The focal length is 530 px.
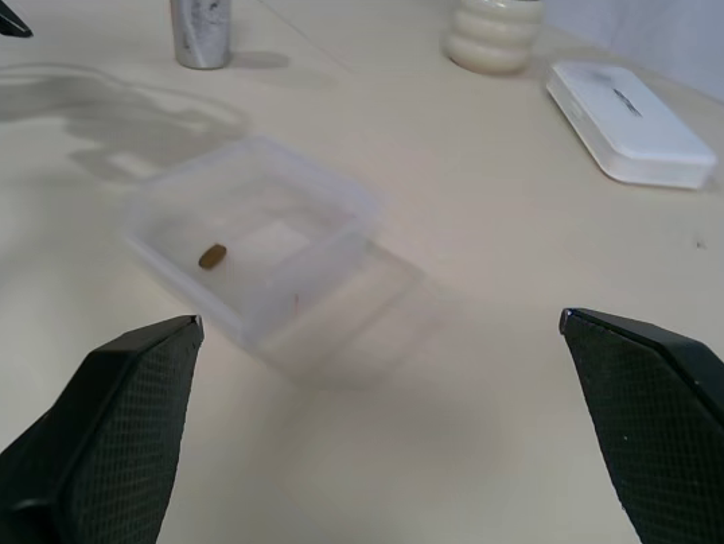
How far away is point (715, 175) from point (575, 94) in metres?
0.144

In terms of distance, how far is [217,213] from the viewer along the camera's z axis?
32.5 centimetres

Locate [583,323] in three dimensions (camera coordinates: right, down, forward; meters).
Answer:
(0.039, 0.009, 0.094)

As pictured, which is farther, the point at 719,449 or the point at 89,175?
the point at 89,175

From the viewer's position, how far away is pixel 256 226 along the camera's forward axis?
0.319 meters

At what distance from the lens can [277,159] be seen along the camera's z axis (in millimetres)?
373

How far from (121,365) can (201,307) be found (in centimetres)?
19.9

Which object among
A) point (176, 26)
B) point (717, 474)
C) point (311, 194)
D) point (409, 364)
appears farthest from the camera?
point (176, 26)

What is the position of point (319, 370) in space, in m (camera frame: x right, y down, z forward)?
(-0.020, 0.046, 0.246)

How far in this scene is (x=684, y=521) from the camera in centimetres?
6.8

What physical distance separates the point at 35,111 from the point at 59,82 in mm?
52

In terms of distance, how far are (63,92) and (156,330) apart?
41.8 cm

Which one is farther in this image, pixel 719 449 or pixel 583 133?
pixel 583 133

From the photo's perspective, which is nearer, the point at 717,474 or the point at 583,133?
the point at 717,474

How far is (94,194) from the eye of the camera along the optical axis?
0.322m

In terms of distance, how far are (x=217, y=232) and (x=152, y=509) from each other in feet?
0.815

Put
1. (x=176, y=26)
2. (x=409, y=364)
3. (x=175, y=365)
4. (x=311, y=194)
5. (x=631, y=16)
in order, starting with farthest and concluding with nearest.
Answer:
(x=631, y=16)
(x=176, y=26)
(x=311, y=194)
(x=409, y=364)
(x=175, y=365)

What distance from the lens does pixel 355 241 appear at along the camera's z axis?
32.5cm

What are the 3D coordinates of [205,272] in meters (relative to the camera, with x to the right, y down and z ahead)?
(-0.084, 0.000, 0.282)

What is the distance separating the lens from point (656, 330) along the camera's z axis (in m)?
0.082

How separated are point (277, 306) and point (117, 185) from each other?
0.480 ft

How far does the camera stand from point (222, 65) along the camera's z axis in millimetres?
500

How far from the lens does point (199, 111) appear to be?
42.2 centimetres
